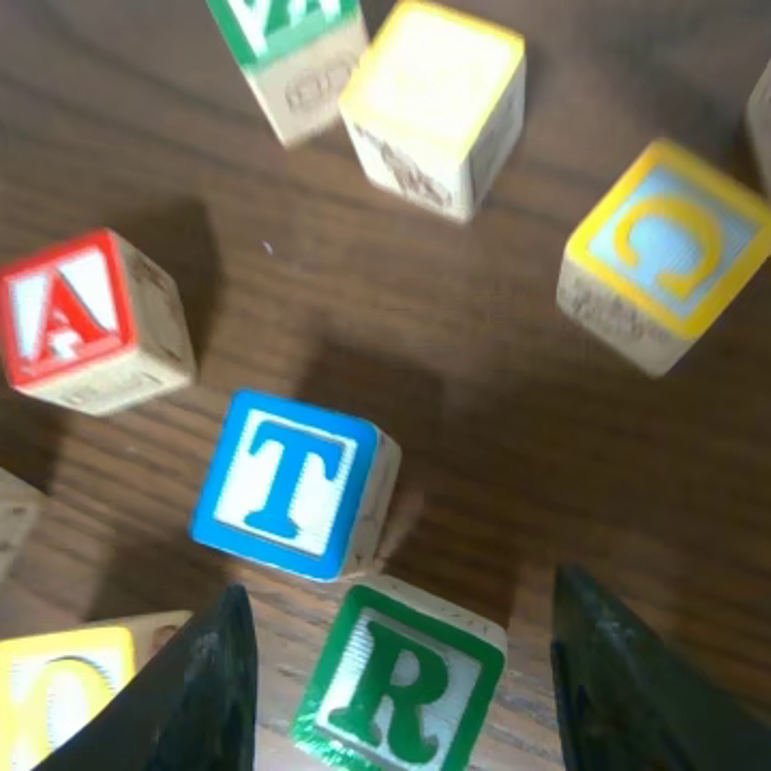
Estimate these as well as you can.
### The yellow cube at (x=58, y=673) is the target. How far do I shift sideways and vertically to align, in inches? Digits only. Count right and up as positive.
[-2.4, -1.3]

### How far is it, along the gripper's heading, from the fingertips to the yellow cube at (x=58, y=673), in inches? Digits only.
0.9

